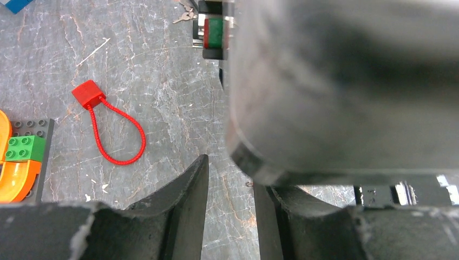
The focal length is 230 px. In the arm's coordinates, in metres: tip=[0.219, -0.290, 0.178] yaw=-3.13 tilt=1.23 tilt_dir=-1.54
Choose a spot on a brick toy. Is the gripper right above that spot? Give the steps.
Brick toy: at (22, 157)
Where the gripper would land: (238, 188)
Gap right in the picture ≈ -0.268 m
Gap up in the picture ≈ 0.035 m
Picture right, in the arm's axes = (cos(yaw), sin(yaw)) = (cos(-3.13), sin(-3.13)) = (-1.000, -0.012)
Picture up, in the arm's axes = (-sin(yaw), cos(yaw)) = (0.012, -1.000)
Move = gap right × picture right + gap up × picture up = -0.268 × (-1.000, -0.012) + 0.035 × (0.012, -1.000) = (0.268, -0.032) m
Goal = tip + move = (0.219, -0.290) + (0.268, -0.032) = (0.487, -0.322) m
Length of the move = √(0.268² + (-0.032)²) = 0.270 m
Lined up (within 0.02 m)? 0.270 ≥ 0.02, so no
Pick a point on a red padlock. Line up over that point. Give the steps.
Red padlock: at (89, 95)
Where the gripper would land: (238, 188)
Gap right in the picture ≈ -0.210 m
Gap up in the picture ≈ 0.127 m
Picture right, in the arm's axes = (cos(yaw), sin(yaw)) = (cos(-3.13), sin(-3.13)) = (-1.000, -0.012)
Picture up, in the arm's axes = (-sin(yaw), cos(yaw)) = (0.012, -1.000)
Move = gap right × picture right + gap up × picture up = -0.210 × (-1.000, -0.012) + 0.127 × (0.012, -1.000) = (0.212, -0.124) m
Goal = tip + move = (0.219, -0.290) + (0.212, -0.124) = (0.431, -0.414) m
Length of the move = √(0.212² + (-0.124)²) = 0.246 m
Already lined up (within 0.02 m)? 0.246 ≥ 0.02, so no
